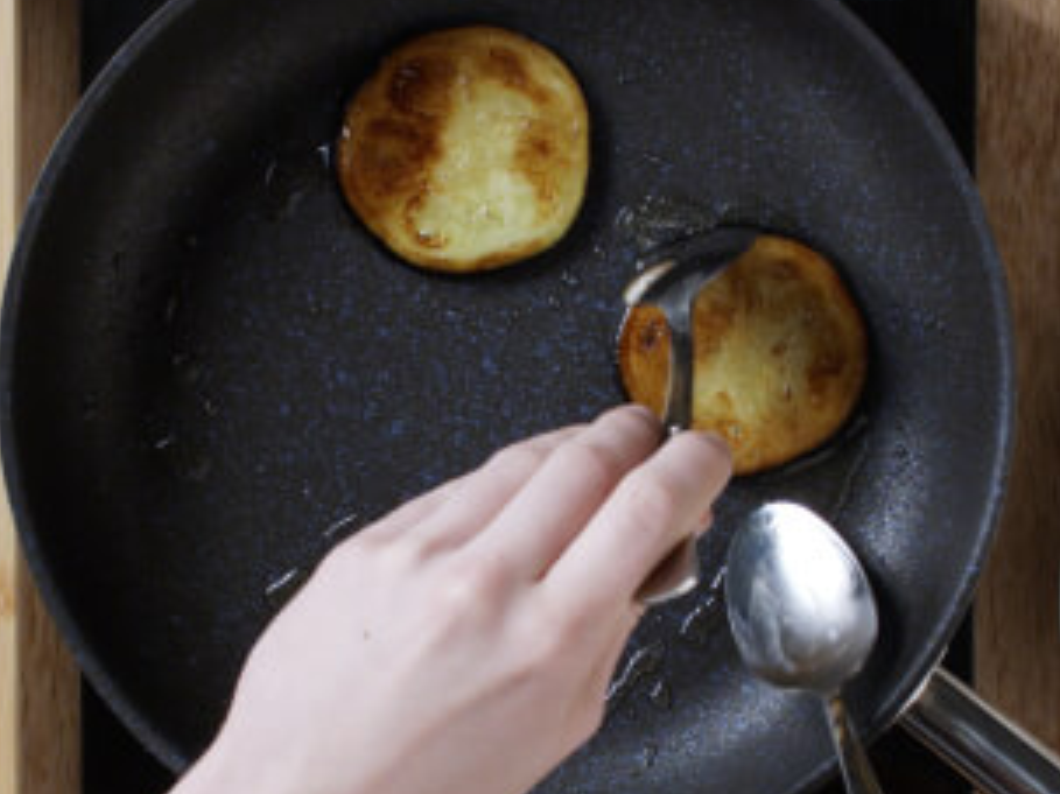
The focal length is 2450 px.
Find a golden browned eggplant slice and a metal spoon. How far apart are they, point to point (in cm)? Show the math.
Golden browned eggplant slice: at (467, 148), depth ≈ 71.1 cm
Metal spoon: at (820, 655), depth ≈ 67.6 cm
Difference in the image plane ≈ 17.5 cm
Depth difference = 71.1 - 67.6 = 3.5 cm
Straight-line distance = √(difference in the image plane² + depth difference²) = √(17.5² + 3.5²) = 17.8 cm
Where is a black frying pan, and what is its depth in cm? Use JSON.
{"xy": [411, 372], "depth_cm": 71.7}
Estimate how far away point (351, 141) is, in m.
0.72
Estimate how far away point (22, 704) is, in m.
0.74
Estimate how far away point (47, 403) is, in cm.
70.6
